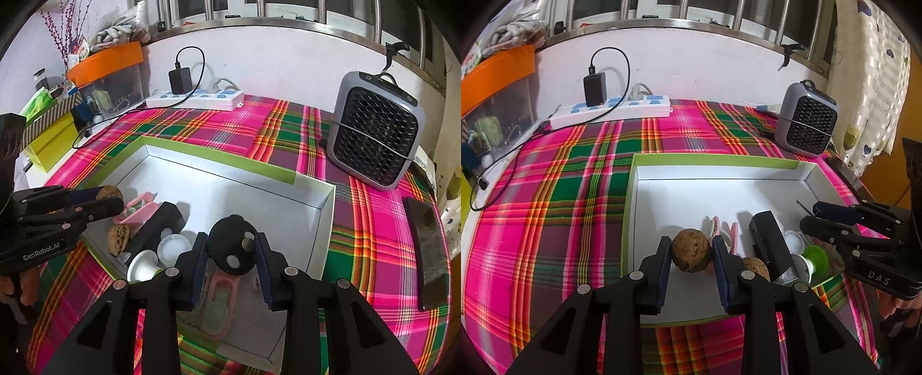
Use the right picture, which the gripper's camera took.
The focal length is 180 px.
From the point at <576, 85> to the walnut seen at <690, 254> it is 18 inches.
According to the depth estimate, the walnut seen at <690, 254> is 4 inches from the camera.
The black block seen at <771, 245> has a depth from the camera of 5 inches.
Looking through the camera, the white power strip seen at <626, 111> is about 12 inches away.
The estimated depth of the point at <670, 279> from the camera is 5 inches.
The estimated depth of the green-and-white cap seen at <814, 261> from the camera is 5 inches.
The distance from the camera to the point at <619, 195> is 7 inches.
